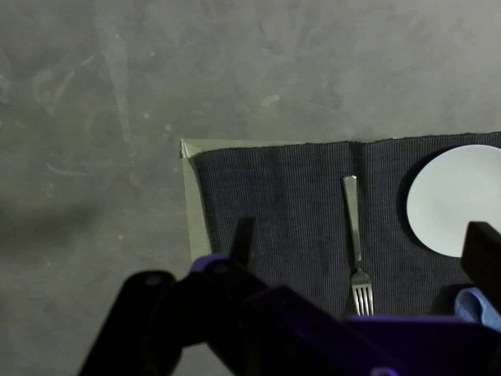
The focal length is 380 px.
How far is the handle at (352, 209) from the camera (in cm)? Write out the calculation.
Actual size: about 12.3 cm
Edge pixels: (349, 176), (359, 270)
Apparent size = sqrt((359 - 349)^2 + (270 - 176)^2) = 95 px
Depth = focal length * actual size / apparent size = 380 * 12.3 / 95 = 49.2 cm
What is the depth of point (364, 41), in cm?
41.6
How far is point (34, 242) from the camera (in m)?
0.53
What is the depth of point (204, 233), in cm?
50.8
